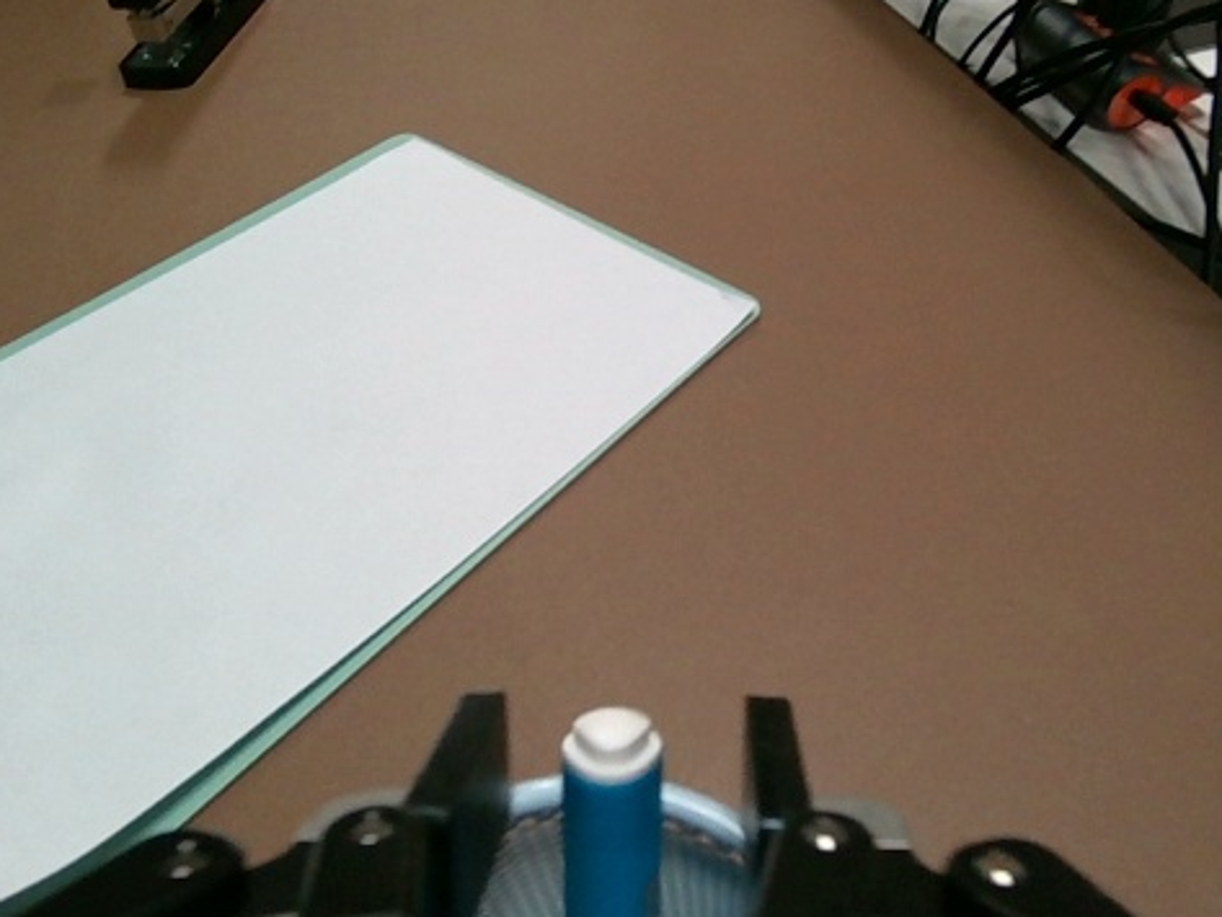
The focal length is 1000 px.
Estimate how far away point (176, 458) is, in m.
0.343
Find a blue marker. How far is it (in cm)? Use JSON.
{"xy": [608, 853], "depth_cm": 14.2}
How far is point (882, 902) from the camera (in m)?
0.108
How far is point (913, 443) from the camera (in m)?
0.347
